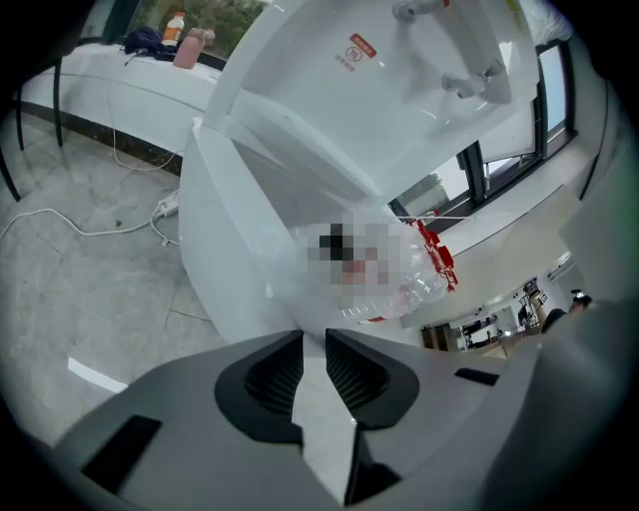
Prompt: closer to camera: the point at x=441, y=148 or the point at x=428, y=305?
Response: The point at x=441, y=148 is closest.

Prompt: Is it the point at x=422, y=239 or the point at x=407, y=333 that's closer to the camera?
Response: Pretty sure it's the point at x=422, y=239.

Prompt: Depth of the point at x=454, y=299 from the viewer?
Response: Approximately 34.8in.

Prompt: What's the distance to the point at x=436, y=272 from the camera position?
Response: 15.4in from the camera.

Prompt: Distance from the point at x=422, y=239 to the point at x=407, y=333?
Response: 43.2in

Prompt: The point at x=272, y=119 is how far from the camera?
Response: About 4.7in from the camera.

